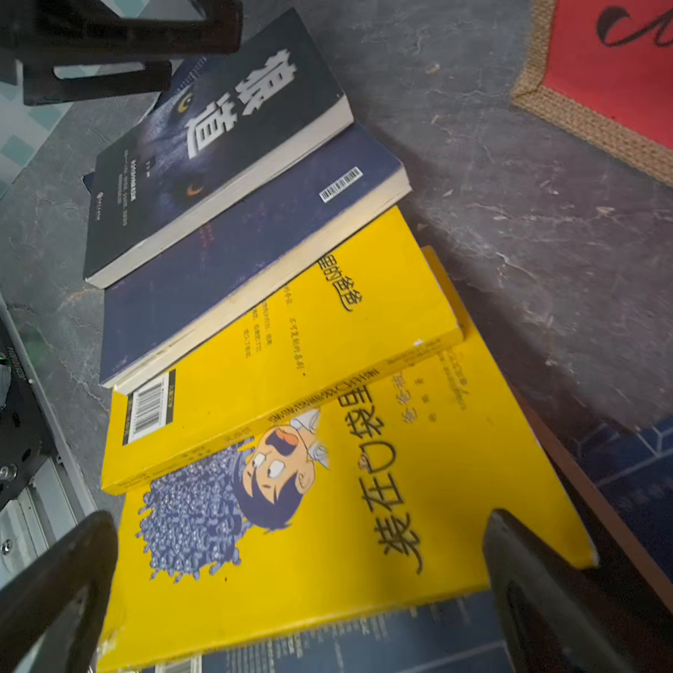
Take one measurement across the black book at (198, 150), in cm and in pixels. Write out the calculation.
Actual size ≈ 21.4 cm
Opposite edges: (88, 227), (325, 63)
Size in the image = √((325 - 88)² + (227 - 63)²) = 288 px
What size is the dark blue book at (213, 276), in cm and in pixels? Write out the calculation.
Actual size ≈ 20.9 cm
Opposite edges: (102, 351), (394, 157)
Size in the image = √((394 - 102)² + (351 - 157)²) = 351 px
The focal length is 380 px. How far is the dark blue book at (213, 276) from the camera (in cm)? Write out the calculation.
Depth = focal length · actual size / size in the image = 380 · 20.9 / 351 = 22.6 cm
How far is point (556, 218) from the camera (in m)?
0.199
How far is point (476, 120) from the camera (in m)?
0.234
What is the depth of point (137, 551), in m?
0.196
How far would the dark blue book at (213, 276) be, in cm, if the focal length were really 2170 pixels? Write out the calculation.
Depth = focal length · actual size / size in the image = 2170 · 20.9 / 351 = 129.2 cm
